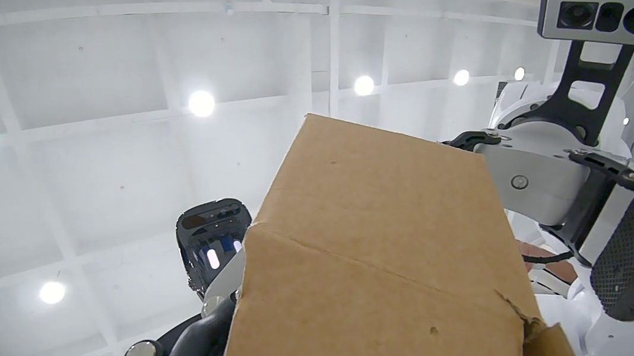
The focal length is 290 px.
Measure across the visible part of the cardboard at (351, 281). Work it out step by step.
Real size ≈ 6.5 cm
Edge pixels: (246, 255), (523, 324)
Size in pixels = √((523 − 246)² + (324 − 255)²) = 285 px
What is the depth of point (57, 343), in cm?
414.0
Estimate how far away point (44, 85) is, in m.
2.945
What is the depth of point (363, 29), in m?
3.682
